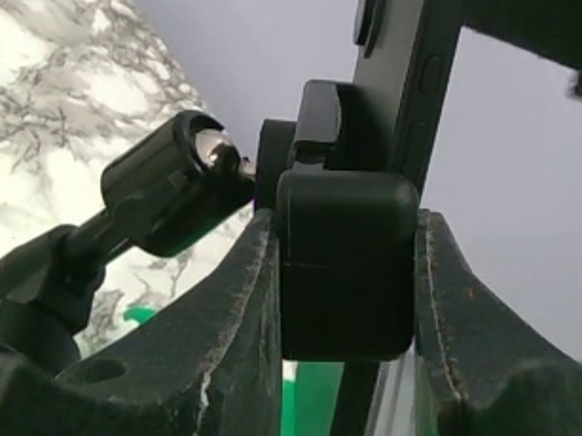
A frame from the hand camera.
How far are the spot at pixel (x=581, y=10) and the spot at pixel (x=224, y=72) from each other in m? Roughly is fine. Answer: It comes to 0.56 metres.
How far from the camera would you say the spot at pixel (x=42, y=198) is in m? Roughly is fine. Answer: Depth: 0.45 metres.
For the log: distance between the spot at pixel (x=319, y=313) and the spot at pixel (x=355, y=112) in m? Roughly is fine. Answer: Roughly 0.05 metres.
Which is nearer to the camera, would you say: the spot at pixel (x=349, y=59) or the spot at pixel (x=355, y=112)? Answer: The nearer one is the spot at pixel (x=355, y=112).
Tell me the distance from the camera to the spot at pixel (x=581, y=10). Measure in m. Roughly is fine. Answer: Around 0.22 metres.
